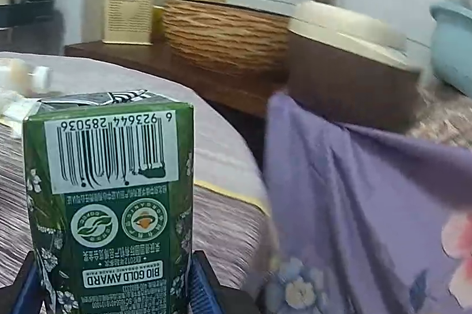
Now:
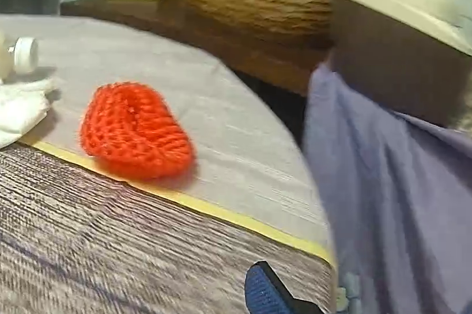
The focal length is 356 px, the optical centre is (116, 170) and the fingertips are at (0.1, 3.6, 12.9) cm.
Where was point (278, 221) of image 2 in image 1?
[225, 184]
